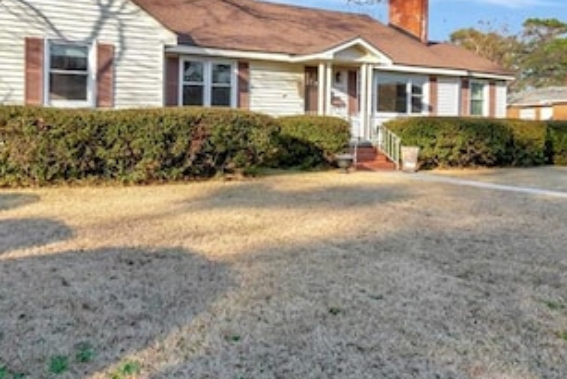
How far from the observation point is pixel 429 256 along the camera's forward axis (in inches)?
249

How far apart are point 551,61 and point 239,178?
148ft

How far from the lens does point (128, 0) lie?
12.7 meters

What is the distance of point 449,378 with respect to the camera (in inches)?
145

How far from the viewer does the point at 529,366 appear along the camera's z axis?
3956 millimetres

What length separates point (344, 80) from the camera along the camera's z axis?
18472 millimetres

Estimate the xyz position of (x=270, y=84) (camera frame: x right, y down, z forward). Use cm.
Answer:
(-42, -305, 1663)

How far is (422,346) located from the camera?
4.06 m

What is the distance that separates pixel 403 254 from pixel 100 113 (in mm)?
6111

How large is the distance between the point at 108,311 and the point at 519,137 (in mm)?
15621

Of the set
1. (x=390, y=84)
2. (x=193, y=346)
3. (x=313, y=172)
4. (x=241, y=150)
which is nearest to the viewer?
(x=193, y=346)

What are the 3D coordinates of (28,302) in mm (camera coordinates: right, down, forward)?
(-1926, 864, 4160)

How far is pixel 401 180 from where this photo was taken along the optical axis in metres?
13.2

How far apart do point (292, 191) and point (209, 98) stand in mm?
5759

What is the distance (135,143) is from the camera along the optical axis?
10.3 meters

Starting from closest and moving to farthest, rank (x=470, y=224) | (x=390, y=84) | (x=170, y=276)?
1. (x=170, y=276)
2. (x=470, y=224)
3. (x=390, y=84)

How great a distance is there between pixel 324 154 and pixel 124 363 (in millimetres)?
11684

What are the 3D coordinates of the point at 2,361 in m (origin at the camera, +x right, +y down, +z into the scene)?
(-1.66, 1.02, 3.25)

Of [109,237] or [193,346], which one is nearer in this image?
[193,346]

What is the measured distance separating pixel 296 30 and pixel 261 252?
14280mm

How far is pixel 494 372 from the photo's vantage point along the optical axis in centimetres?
382

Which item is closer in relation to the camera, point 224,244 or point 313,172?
point 224,244

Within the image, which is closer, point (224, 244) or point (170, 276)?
point (170, 276)
